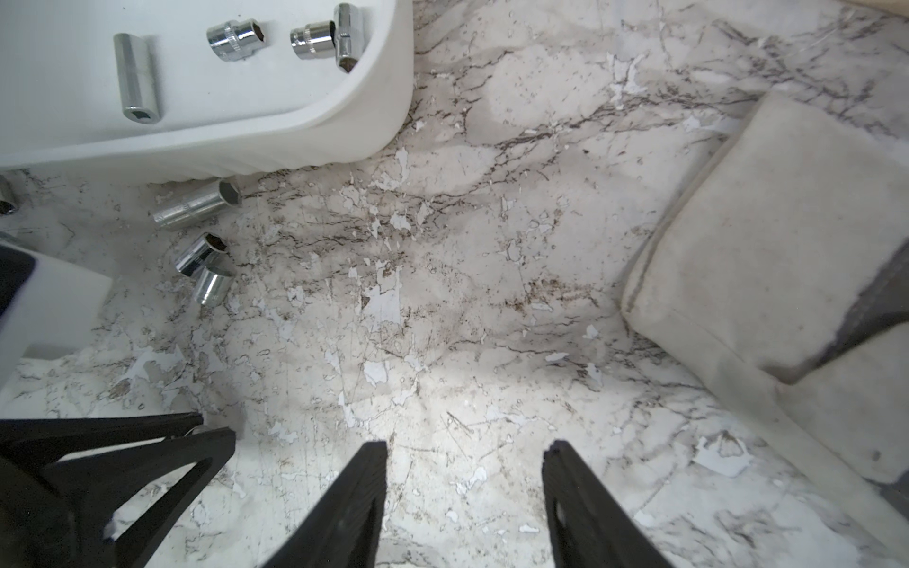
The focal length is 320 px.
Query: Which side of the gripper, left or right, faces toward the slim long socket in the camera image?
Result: Left.
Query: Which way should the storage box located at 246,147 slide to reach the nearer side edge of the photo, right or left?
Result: Left.
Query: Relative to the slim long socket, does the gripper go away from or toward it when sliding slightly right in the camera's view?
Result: Away from.
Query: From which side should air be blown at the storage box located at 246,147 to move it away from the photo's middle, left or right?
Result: Right.
